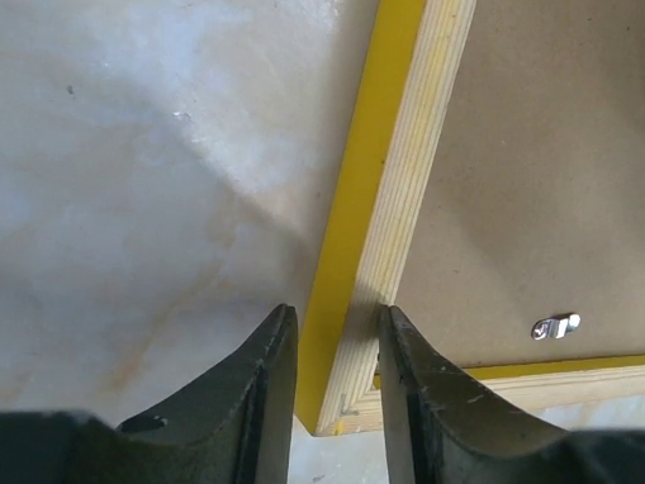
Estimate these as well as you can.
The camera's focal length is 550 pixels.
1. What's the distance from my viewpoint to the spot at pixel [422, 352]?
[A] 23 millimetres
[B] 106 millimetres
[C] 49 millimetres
[B]
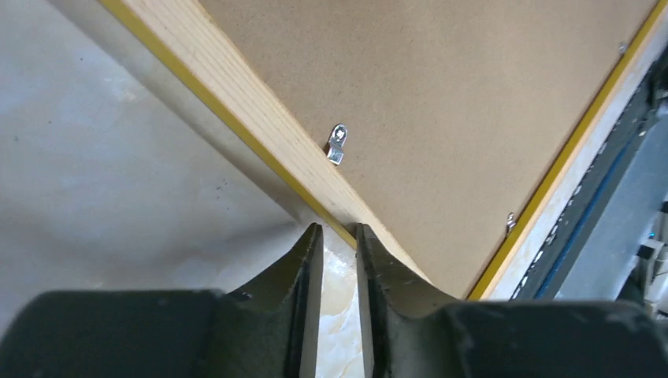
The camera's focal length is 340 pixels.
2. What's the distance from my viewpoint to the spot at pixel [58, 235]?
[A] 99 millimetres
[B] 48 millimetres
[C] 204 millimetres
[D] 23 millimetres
[A]
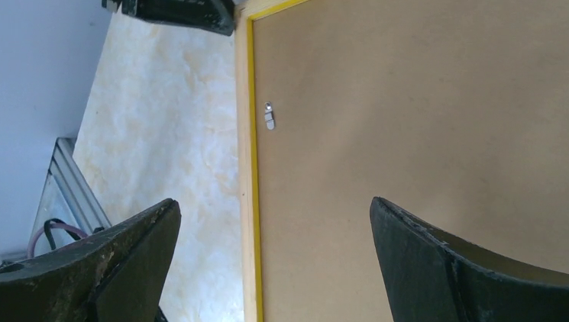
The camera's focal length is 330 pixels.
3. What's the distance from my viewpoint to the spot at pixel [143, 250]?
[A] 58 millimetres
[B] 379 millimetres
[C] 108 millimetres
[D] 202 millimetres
[C]
